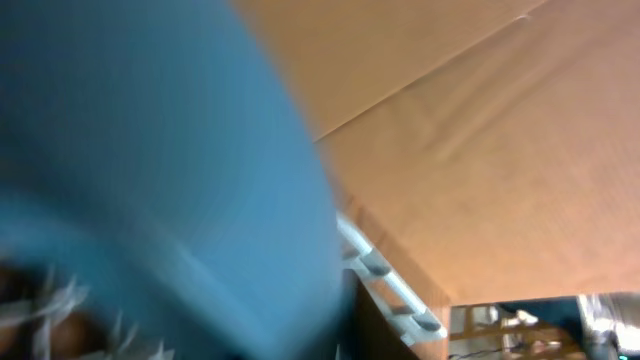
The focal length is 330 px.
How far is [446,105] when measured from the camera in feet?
1.093

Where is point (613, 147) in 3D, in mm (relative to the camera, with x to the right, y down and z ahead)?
(283, -29, 307)

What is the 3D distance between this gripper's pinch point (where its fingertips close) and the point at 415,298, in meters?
0.265

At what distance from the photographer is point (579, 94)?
0.937 ft

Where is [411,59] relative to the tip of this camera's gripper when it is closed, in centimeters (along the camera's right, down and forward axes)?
(9.2, -15.0, 21.8)

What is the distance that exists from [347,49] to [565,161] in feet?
0.827

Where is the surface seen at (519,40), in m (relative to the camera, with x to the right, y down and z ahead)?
(0.172, -0.117, 0.273)

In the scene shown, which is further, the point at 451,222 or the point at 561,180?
the point at 451,222

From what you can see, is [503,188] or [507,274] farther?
[507,274]

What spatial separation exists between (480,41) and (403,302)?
0.257 meters

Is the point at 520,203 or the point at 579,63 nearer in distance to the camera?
the point at 579,63

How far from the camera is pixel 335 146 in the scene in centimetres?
41.9

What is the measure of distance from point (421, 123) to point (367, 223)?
0.593 ft

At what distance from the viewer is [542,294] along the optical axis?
486mm

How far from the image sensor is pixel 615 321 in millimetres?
1235

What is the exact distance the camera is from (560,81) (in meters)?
0.283

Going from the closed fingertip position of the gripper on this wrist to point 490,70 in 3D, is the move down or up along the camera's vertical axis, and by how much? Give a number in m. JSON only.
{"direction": "up", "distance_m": 0.134}

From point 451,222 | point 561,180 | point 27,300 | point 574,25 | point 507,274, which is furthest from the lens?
point 507,274

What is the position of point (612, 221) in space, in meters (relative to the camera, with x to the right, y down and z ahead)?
(0.332, 0.049, 0.361)

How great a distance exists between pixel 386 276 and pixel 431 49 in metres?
0.218

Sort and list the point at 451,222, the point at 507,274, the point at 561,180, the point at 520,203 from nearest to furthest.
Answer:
the point at 561,180
the point at 520,203
the point at 451,222
the point at 507,274

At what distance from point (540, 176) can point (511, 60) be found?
0.143m

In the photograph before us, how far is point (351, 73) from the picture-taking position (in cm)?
34.4

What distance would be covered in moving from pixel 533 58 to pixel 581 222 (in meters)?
0.220

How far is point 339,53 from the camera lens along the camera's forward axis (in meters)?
0.333

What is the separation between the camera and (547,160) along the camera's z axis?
0.337 meters

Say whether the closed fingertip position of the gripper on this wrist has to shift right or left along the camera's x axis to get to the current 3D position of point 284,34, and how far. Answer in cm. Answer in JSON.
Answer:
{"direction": "left", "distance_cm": 3.4}
